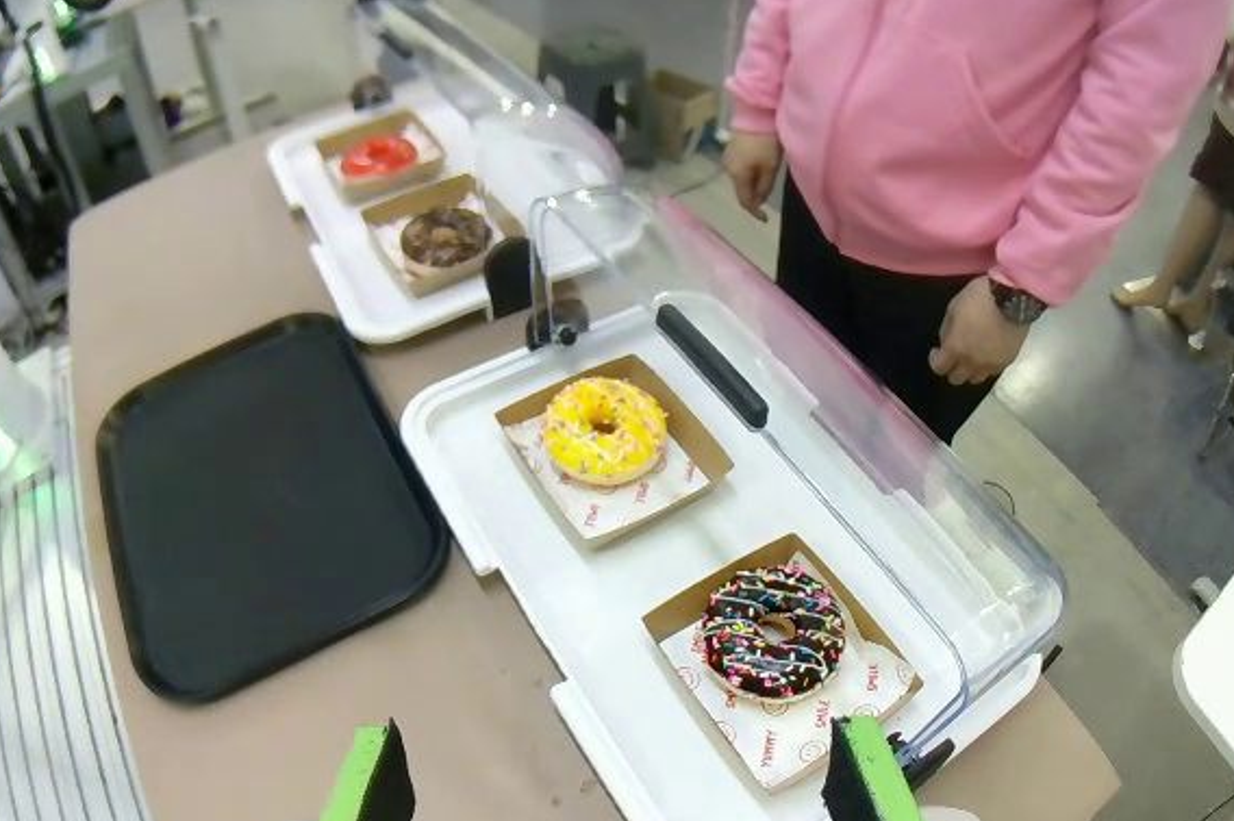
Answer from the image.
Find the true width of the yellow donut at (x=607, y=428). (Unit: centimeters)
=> 9.0 cm
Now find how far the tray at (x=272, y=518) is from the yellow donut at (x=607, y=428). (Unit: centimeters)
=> 27.6 cm
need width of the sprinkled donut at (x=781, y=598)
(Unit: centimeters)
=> 9.3 cm
